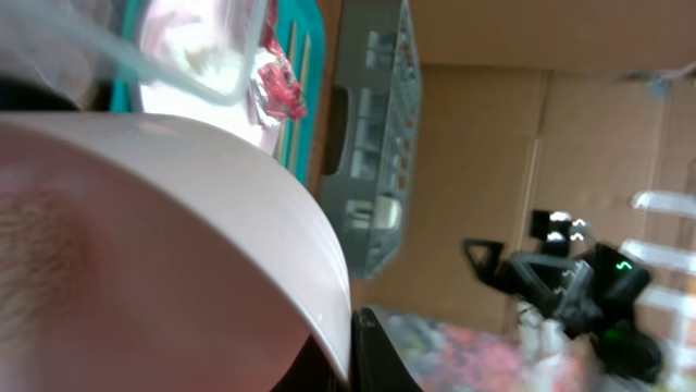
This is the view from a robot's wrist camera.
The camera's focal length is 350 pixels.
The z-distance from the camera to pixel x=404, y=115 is thirty-seven inches.
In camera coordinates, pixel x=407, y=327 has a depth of forty-four inches.
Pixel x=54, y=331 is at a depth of four inches.
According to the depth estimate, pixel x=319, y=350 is three inches from the camera.
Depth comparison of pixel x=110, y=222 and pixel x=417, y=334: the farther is pixel x=417, y=334.
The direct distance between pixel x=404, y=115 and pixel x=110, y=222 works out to thirty-five inches.
